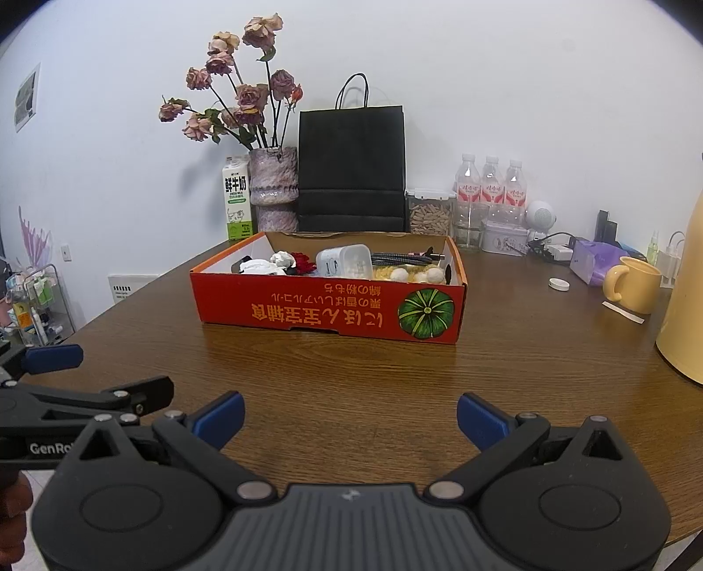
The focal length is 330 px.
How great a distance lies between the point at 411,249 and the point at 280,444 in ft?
1.320

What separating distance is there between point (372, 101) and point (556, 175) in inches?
20.75

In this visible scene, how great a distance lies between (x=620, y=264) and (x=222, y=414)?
64.0cm

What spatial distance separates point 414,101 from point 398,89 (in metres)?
0.053

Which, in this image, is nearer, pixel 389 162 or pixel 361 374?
pixel 361 374

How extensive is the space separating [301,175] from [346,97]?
25.7 cm

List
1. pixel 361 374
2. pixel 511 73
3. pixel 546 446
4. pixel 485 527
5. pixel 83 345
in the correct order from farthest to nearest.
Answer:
pixel 511 73, pixel 83 345, pixel 361 374, pixel 546 446, pixel 485 527

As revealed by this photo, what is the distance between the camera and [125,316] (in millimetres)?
443

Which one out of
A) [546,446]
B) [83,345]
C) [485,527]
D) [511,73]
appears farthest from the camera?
[511,73]

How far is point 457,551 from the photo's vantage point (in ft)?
0.128

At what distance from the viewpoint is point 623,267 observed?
0.417 m

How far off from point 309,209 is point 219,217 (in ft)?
1.211

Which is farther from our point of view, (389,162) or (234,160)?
(234,160)

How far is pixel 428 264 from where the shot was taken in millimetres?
426

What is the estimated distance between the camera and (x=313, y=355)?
1.135 feet

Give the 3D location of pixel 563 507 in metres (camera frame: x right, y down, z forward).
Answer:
(0.039, 0.035, 0.043)

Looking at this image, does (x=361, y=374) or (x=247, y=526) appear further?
(x=361, y=374)

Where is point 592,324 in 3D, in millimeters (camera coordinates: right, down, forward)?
(356, 12, 389)

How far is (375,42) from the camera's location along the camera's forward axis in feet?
2.078

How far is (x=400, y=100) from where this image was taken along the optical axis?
0.704 m

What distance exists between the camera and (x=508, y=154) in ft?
2.316

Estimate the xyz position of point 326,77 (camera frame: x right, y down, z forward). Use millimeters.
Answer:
(-70, -645, 704)

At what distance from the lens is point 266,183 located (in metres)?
0.752
